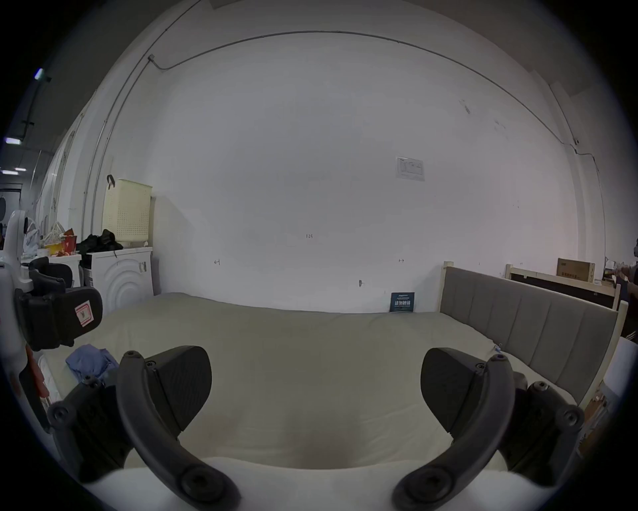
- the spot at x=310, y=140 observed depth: 111.1 cm
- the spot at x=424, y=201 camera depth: 113.2 cm
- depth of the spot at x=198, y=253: 118.2 cm
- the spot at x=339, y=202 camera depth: 114.3 cm
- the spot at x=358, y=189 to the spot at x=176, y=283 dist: 150.7 cm
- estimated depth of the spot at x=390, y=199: 113.6 cm
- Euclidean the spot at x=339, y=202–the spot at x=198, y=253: 104.4 cm
